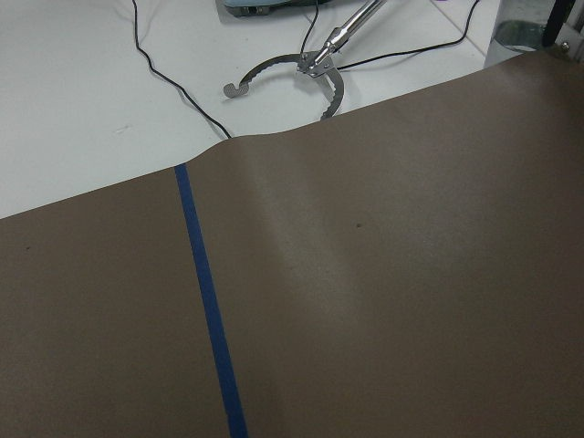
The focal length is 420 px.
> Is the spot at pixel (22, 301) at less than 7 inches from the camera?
No
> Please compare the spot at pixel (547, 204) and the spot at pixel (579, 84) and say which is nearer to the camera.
The spot at pixel (547, 204)
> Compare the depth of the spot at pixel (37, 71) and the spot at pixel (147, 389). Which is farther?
The spot at pixel (37, 71)
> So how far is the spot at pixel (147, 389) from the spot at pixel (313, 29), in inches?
21.8 inches
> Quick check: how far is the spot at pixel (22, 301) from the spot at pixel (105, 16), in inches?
23.1 inches
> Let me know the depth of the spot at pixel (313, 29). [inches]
25.1 inches
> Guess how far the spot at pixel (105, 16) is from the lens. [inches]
28.3 inches
